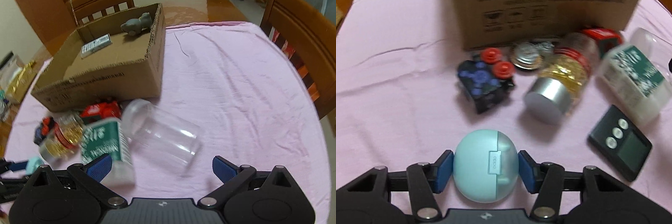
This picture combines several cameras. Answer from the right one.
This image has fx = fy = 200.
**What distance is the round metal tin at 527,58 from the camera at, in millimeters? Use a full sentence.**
The z-distance from the camera to the round metal tin at 527,58 is 201 millimeters.

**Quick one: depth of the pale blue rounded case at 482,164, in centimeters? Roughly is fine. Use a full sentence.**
Measured from the camera, the pale blue rounded case at 482,164 is 13 centimeters away.

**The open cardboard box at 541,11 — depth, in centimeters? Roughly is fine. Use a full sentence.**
The z-distance from the camera to the open cardboard box at 541,11 is 19 centimeters.

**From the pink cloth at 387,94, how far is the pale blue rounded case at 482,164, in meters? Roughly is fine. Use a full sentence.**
The pink cloth at 387,94 and the pale blue rounded case at 482,164 are 0.14 meters apart.

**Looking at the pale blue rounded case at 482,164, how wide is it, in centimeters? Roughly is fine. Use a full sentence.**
The pale blue rounded case at 482,164 has a width of 5 centimeters.

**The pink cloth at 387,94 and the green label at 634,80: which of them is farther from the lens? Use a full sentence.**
When the pink cloth at 387,94 and the green label at 634,80 are compared by camera distance, the farther is the pink cloth.

